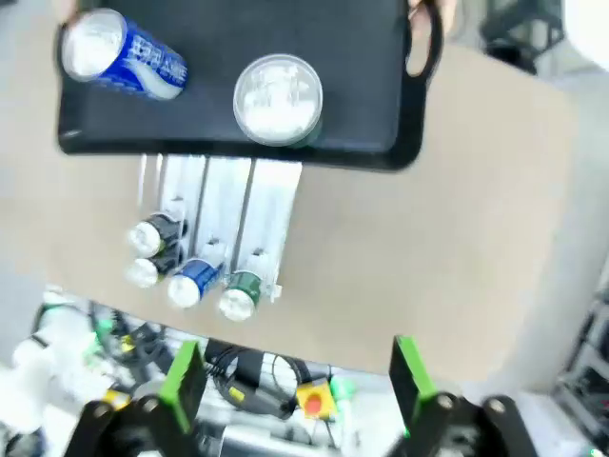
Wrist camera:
Prompt: Tell me the distance from the camera to the point at column 189, row 318.
(A) 44.6 inches
(B) 24.1 inches
Response: B

Prompt: For my depth test, please say which of the point at column 571, row 180 and the point at column 270, row 278 is the farther object.
(A) the point at column 571, row 180
(B) the point at column 270, row 278
Response: A

Prompt: Determine whether the point at column 389, row 346 is located at a distance greater than 50 inches from the camera.
(A) Yes
(B) No
Response: B

Prompt: Taking 50 inches as the threshold, is the point at column 355, row 308 beyond it from the camera?
(A) Yes
(B) No
Response: B

Prompt: dist the point at column 121, row 293 to the point at column 189, row 318?
(A) 6.0 inches
(B) 3.3 inches
(C) 10.8 inches
Response: A

